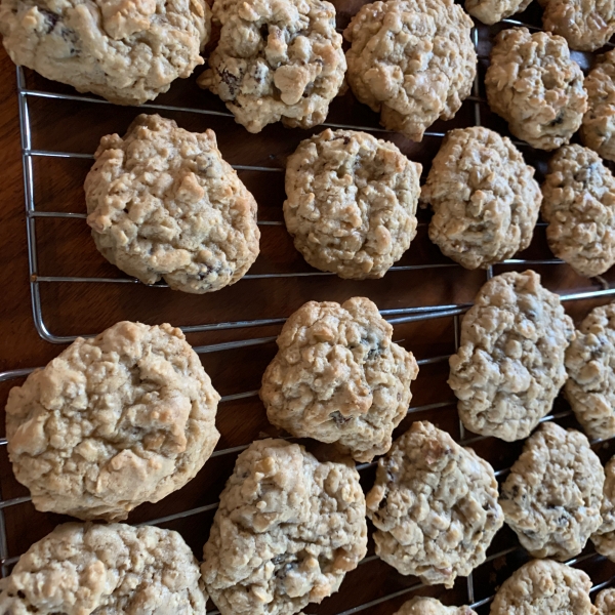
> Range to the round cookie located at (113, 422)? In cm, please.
29.1 centimetres
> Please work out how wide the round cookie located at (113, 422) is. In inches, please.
2.8 inches
